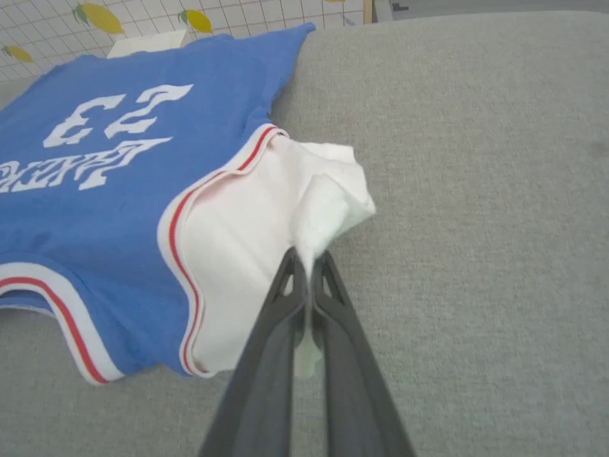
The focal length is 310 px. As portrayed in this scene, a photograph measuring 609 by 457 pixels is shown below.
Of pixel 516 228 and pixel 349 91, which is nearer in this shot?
pixel 516 228

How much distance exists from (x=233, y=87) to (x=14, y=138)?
8.93 inches

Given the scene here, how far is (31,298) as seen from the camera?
0.195 m

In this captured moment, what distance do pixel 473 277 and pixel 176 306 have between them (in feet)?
0.575

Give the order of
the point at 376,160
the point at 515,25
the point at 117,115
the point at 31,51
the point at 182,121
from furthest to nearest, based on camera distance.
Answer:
the point at 31,51 → the point at 515,25 → the point at 117,115 → the point at 182,121 → the point at 376,160

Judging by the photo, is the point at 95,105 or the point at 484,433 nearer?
the point at 484,433

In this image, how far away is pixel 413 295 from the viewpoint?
18.9cm

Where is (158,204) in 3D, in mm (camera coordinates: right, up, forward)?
(-91, 15, 194)

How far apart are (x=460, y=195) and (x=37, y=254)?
0.931ft

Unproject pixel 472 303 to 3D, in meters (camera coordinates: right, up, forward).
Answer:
(0.098, -0.043, 0.183)

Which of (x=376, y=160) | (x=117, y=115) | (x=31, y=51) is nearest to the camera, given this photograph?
(x=376, y=160)

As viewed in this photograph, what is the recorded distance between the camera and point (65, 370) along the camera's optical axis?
201 millimetres

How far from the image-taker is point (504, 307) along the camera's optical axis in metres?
0.180

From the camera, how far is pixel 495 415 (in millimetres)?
160

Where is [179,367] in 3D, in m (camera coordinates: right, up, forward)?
(-0.068, -0.077, 0.170)

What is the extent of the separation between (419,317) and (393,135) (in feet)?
0.460

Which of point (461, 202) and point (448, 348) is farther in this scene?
point (461, 202)

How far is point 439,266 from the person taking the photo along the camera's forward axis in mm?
194

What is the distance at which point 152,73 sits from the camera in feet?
1.028

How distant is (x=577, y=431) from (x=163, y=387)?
0.736ft

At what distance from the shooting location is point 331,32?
0.341m

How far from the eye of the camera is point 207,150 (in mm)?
226

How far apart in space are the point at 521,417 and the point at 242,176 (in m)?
0.190
